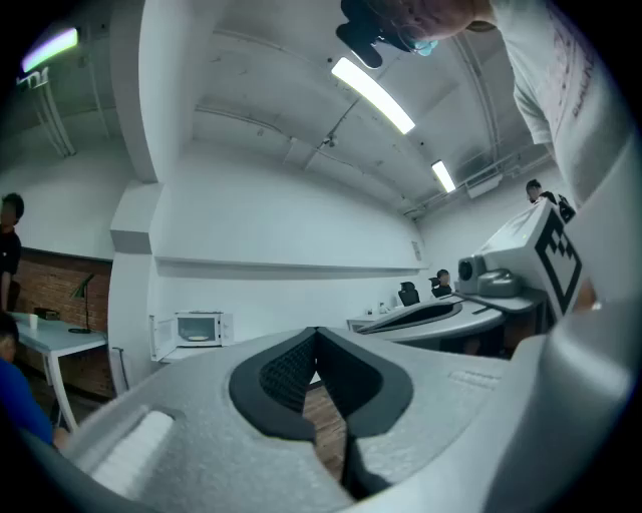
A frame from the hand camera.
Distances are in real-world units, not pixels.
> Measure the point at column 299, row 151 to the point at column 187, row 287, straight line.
About 7.4 feet apart.
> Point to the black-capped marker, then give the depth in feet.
No black-capped marker in view, so I can't say.
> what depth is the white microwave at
Maybe 2.9 feet.
